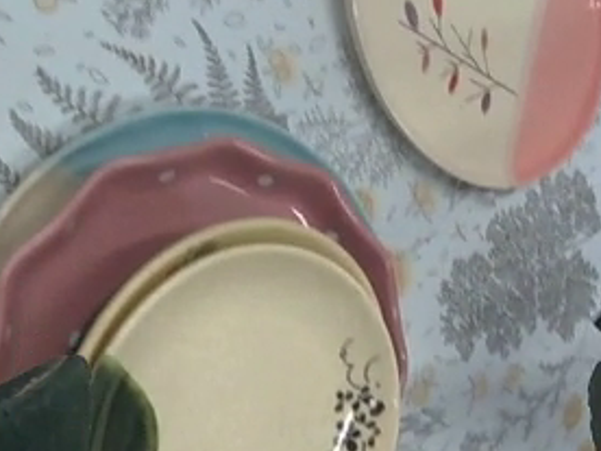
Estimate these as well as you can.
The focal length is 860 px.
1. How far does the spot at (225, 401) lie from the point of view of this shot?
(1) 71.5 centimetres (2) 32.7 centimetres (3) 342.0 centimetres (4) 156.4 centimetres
(2)
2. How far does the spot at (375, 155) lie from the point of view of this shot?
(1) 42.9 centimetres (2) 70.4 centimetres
(1)
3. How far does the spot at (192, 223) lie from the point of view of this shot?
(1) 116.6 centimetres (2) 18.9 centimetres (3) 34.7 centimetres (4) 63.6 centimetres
(3)
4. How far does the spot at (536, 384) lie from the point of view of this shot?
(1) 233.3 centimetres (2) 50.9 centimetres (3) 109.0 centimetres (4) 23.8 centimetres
(2)
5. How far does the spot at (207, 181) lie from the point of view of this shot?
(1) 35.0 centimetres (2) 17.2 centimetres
(1)
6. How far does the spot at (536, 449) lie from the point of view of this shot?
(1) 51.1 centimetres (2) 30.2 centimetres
(1)
